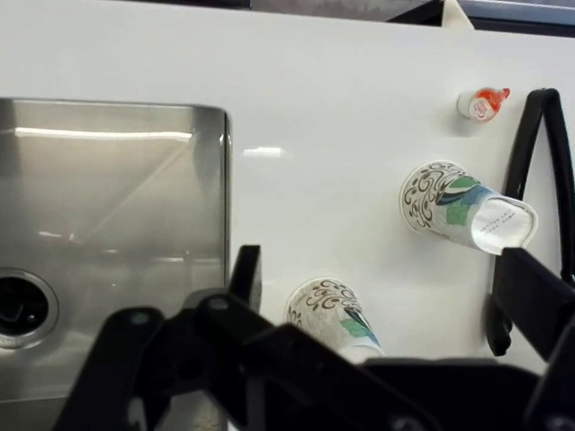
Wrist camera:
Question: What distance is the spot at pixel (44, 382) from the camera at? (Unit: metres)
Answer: approx. 0.634 metres

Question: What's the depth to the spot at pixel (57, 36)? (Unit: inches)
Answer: approx. 14.7 inches

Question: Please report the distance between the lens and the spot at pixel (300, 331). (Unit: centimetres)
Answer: approx. 9.6 centimetres

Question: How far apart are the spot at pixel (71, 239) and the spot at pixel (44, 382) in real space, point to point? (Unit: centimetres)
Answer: approx. 21.9 centimetres

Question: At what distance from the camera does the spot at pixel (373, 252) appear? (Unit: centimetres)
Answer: approx. 47.6 centimetres

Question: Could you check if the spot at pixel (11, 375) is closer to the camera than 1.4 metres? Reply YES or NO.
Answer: YES

